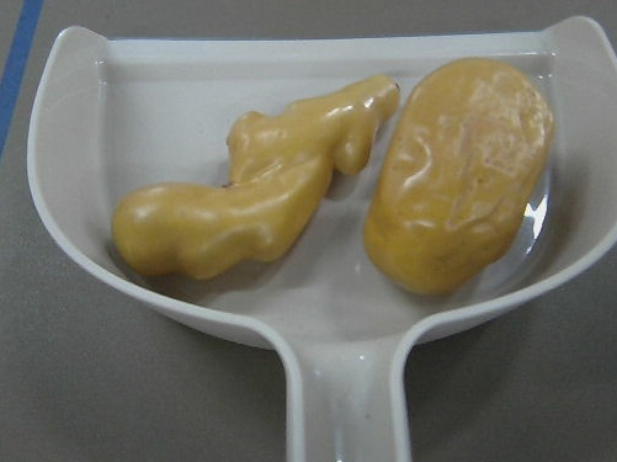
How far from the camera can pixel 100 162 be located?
0.247 m

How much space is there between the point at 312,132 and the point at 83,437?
0.458ft

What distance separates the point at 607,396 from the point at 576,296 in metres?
0.039

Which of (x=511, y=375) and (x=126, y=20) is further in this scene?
(x=126, y=20)

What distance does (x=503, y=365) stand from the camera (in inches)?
8.55

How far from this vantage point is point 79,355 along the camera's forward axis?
0.218 meters

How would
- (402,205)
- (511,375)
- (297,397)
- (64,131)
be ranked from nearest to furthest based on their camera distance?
(297,397) → (402,205) → (511,375) → (64,131)

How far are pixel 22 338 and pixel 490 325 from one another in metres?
0.181

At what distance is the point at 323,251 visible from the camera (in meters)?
0.227

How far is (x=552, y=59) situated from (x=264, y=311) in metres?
0.181

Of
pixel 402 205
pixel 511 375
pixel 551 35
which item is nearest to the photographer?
pixel 402 205

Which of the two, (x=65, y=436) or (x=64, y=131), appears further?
(x=64, y=131)

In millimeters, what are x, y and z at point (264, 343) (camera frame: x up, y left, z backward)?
(-36, 14, -186)

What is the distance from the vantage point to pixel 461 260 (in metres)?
0.192

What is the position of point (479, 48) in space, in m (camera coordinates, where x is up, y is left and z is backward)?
(0.088, -0.083, -0.277)

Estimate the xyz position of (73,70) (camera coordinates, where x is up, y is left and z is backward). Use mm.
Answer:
(71, 104, -253)

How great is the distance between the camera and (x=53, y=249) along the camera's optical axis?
0.238 m

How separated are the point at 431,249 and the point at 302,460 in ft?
0.271

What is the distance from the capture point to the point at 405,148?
199mm

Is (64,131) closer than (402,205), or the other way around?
(402,205)

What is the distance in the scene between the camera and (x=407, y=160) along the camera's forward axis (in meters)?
0.197

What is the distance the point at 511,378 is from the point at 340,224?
8.7cm

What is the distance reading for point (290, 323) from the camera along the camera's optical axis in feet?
0.710
